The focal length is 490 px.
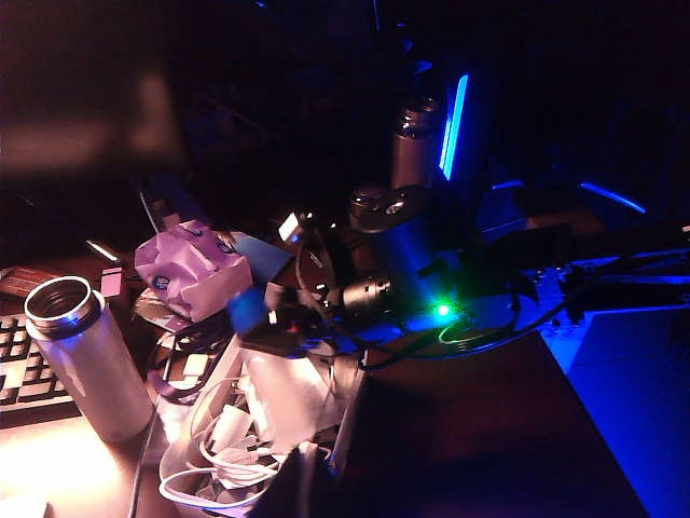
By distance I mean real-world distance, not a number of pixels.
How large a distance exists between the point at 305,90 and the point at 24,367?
74.9 cm

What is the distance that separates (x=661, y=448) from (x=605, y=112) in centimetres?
126.9

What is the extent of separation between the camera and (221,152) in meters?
1.01

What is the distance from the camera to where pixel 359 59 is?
1.06 metres

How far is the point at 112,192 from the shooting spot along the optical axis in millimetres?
926

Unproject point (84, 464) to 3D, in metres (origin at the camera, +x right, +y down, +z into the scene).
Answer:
(-0.291, 0.220, 0.530)

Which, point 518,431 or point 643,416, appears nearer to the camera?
point 518,431

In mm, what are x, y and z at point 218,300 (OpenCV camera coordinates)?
(-182, 54, 655)

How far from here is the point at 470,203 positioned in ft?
3.99

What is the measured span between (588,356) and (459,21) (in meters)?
1.06

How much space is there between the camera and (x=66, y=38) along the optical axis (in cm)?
62.5

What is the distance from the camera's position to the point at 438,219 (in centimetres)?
34.9

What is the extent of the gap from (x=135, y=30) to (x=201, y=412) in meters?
0.49

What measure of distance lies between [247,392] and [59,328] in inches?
7.38

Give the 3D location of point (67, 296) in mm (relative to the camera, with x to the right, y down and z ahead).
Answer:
(-267, 33, 459)

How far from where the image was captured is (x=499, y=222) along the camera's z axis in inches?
33.67

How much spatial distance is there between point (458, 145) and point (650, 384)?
0.97m

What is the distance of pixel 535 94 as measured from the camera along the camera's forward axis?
78.31 inches

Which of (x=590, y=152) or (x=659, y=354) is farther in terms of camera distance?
(x=590, y=152)

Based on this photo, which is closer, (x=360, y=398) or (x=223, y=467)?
(x=223, y=467)

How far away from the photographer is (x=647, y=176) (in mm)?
2002

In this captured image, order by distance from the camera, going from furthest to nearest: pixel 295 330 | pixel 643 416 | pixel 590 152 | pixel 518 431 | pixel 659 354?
pixel 590 152
pixel 659 354
pixel 643 416
pixel 518 431
pixel 295 330

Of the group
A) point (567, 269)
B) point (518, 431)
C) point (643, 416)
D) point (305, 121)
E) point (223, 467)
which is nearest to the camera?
point (567, 269)
